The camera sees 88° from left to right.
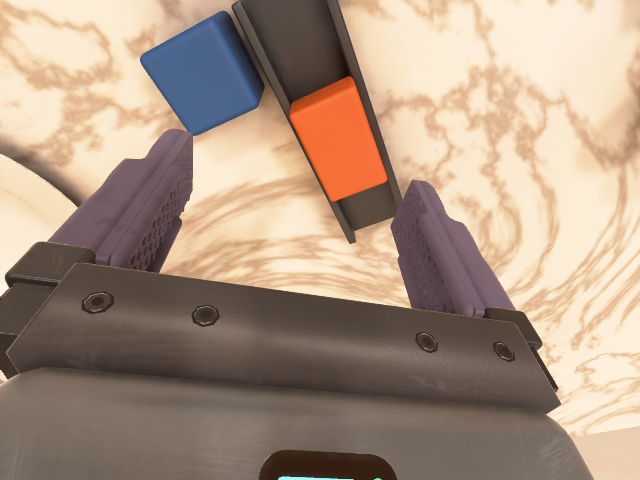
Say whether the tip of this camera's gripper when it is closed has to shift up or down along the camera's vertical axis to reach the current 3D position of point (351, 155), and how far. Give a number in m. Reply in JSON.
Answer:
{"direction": "up", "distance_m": 0.039}

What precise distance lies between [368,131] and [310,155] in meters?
0.05

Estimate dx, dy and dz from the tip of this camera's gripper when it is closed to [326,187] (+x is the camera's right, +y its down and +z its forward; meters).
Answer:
(0.013, -0.017, 0.119)

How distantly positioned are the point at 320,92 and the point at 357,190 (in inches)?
3.11

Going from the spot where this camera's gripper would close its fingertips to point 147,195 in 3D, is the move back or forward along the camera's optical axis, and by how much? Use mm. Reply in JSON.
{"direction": "back", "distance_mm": 54}

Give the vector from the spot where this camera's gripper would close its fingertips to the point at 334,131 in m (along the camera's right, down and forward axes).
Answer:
(0.018, -0.053, 0.090)

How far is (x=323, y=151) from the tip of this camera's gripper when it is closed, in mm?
108

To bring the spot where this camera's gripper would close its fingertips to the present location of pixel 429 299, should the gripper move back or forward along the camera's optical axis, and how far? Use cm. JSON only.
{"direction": "back", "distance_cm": 3.3}

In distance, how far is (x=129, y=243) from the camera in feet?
0.27

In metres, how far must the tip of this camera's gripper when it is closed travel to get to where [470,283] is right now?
0.08

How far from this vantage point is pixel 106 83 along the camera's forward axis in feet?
0.89

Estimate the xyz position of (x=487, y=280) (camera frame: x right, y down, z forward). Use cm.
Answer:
(5.2, 1.3, 10.4)

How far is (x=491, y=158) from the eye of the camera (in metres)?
0.32

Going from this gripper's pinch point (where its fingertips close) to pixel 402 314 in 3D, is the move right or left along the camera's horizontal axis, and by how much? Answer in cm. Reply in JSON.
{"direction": "right", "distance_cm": 2.6}

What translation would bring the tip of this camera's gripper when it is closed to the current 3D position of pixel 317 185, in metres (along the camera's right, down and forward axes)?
(0.005, -0.030, 0.186)

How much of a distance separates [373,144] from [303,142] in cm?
5.2

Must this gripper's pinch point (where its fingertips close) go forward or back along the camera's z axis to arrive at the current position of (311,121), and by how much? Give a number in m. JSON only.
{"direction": "forward", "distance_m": 0.085}

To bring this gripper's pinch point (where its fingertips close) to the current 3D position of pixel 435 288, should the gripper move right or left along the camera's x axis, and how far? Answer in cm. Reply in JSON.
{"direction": "right", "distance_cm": 4.8}

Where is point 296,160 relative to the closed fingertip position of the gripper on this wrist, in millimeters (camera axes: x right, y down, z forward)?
(-14, -51, 168)

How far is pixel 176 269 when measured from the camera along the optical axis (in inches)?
16.04
